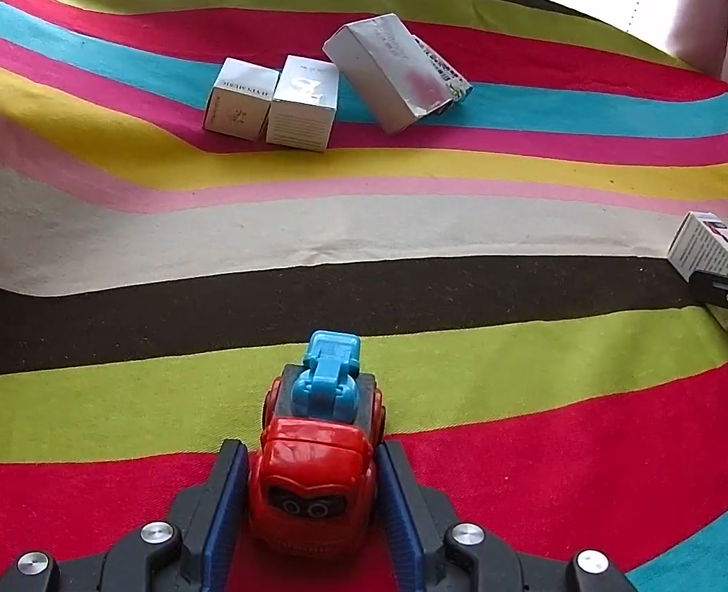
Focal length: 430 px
> Let me check the distance from the spot at pixel (x=341, y=147) to the red toy car at (x=314, y=471). Give it in inches. Leave out the unit.
9.4
> How much distance lies between the spot at pixel (x=298, y=494) and the spot at pixel (x=452, y=249), point to point in inches? Leave out the unit.
5.9
> The red toy car at (x=314, y=471) is how far from the camera in inches? Leave out the unit.
3.6
